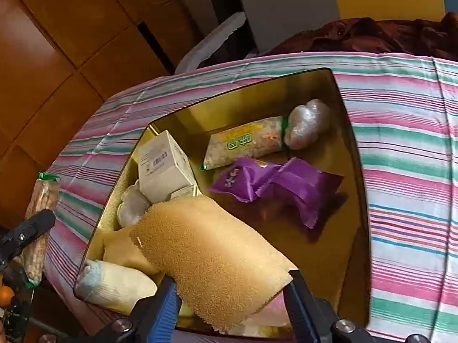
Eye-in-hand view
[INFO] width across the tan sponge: 40 mm
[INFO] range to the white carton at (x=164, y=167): 272 mm
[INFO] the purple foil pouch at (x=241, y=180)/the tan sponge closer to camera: the tan sponge
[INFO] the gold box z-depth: 200 mm
